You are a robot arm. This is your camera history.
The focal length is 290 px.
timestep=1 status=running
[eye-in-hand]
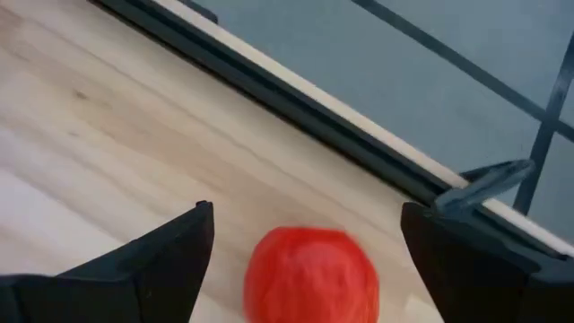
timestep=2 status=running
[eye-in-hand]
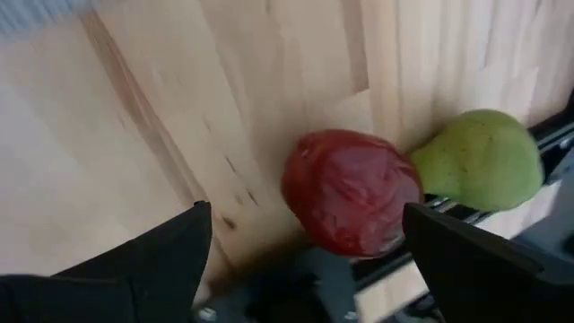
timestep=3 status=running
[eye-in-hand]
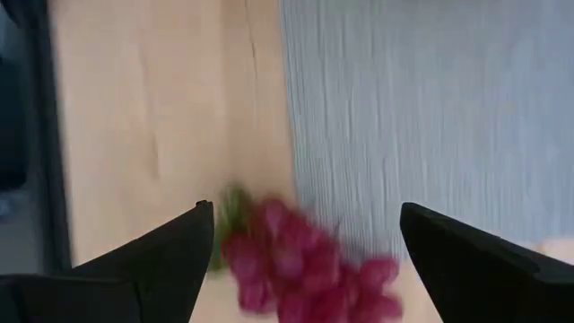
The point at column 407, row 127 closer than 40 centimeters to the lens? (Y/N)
Y

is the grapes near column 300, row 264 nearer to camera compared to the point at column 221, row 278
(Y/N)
Y

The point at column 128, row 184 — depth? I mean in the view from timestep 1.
Depth: 19.7 centimeters.

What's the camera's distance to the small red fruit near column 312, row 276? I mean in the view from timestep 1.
About 14.9 centimeters from the camera.

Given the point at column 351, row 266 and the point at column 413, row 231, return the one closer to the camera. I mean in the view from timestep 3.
Should be the point at column 413, row 231.

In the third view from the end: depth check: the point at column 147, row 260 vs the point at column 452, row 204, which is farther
The point at column 452, row 204, I'd say.

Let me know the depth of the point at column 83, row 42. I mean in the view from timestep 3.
18.5 centimeters or so.

